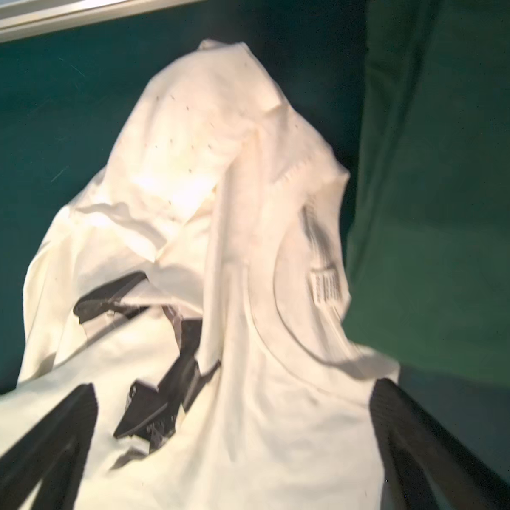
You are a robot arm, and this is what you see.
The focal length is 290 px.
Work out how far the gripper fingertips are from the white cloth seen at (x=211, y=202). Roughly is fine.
17 centimetres

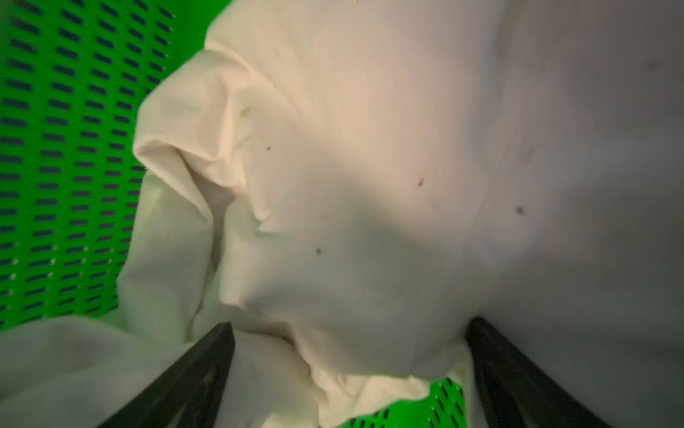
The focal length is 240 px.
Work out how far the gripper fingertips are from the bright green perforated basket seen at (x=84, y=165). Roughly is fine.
17 centimetres

